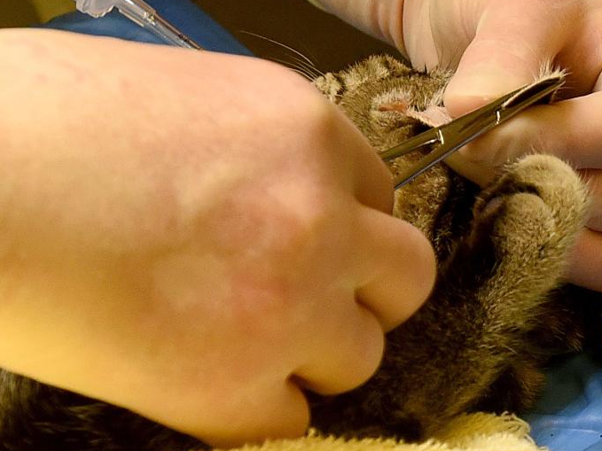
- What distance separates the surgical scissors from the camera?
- 40.7 centimetres.
